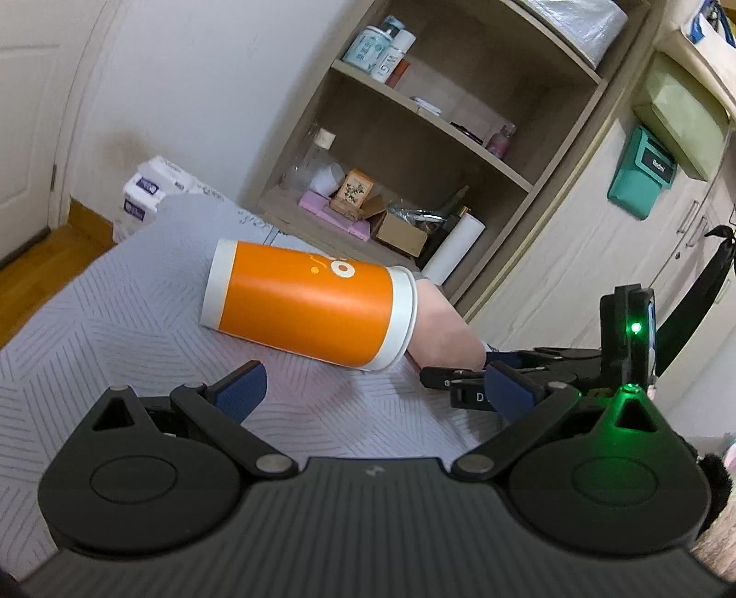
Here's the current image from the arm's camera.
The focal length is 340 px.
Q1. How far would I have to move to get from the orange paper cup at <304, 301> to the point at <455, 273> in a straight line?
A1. 61.8cm

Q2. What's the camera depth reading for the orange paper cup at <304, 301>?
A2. 20.4cm

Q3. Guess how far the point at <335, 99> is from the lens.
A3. 76.6cm

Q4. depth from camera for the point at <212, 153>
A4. 92.4cm

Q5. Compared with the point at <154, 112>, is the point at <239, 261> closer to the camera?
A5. yes

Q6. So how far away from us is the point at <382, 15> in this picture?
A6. 57.1cm

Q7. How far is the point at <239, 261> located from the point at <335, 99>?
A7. 73.0cm

